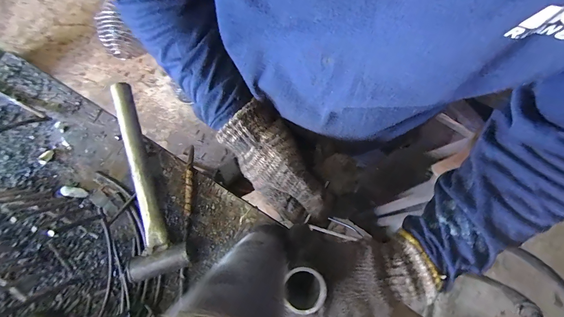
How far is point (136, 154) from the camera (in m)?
0.34
